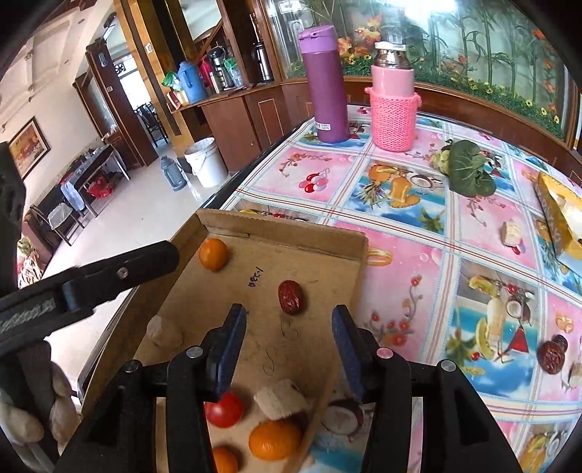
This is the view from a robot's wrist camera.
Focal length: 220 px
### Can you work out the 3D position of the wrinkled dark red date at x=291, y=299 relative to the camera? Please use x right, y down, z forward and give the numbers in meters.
(0.003, 0.040, 0.181)

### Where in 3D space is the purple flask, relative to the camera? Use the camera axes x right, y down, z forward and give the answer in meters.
(0.065, -0.280, 0.277)

